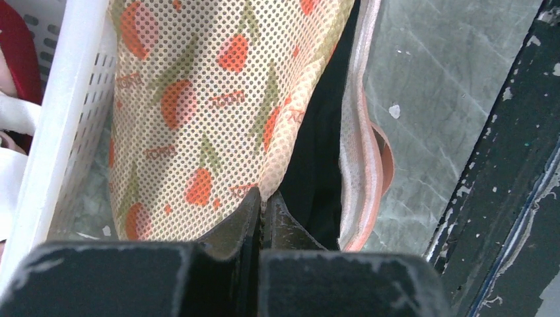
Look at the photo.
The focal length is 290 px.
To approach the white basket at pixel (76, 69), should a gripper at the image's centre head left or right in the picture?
left
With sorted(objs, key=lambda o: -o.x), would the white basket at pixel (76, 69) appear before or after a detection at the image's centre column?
after
